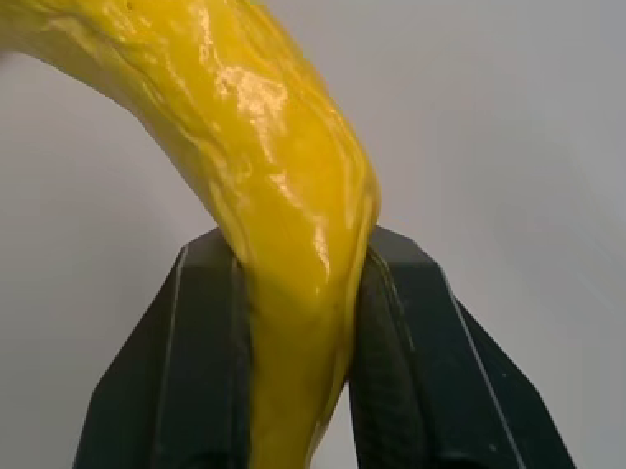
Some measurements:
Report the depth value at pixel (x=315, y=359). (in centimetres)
7.9 cm
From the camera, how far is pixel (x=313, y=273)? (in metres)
0.077 m
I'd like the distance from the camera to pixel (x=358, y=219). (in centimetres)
8.1 cm
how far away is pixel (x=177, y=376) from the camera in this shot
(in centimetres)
6.3 cm
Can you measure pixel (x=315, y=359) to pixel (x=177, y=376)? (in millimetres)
21 mm
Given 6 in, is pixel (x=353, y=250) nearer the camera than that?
yes
